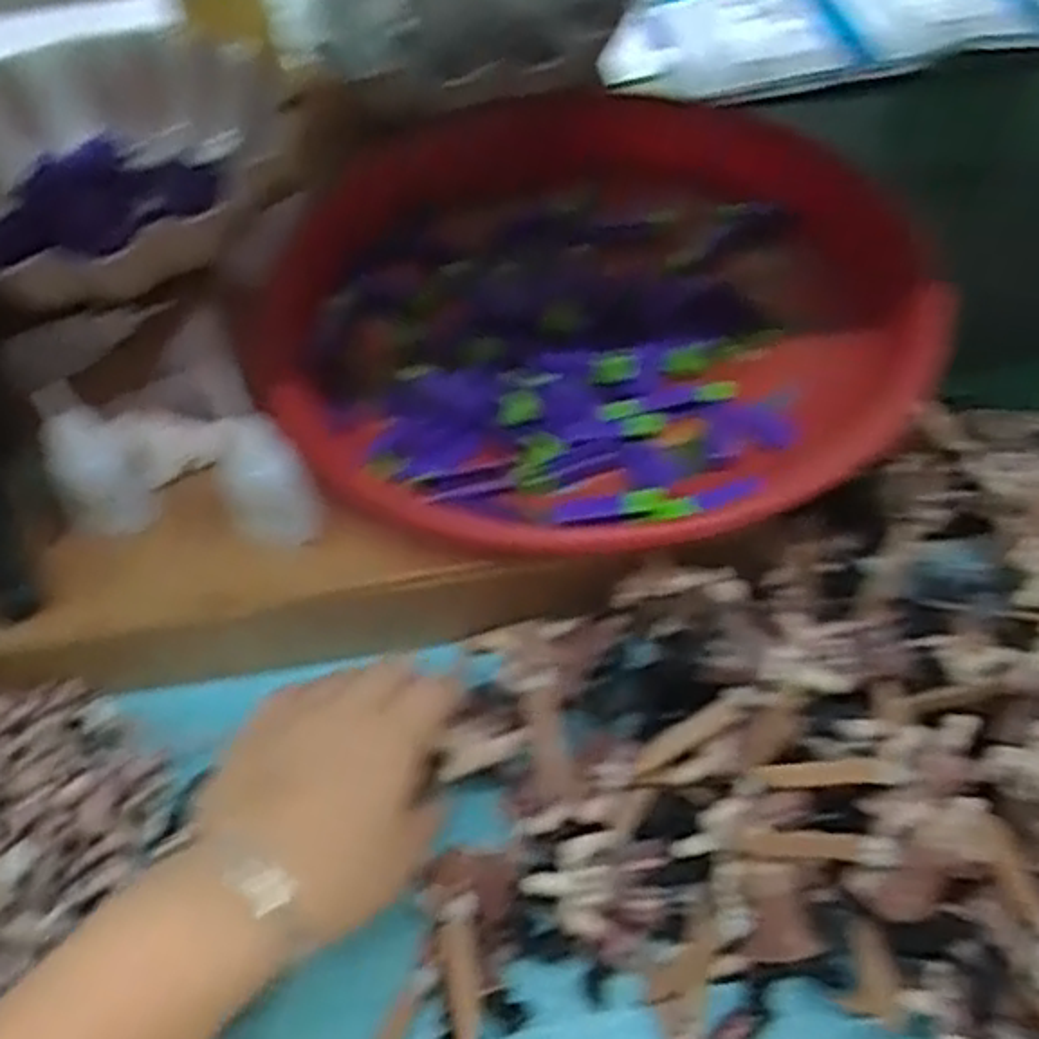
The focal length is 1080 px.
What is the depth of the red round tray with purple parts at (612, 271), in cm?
56.0
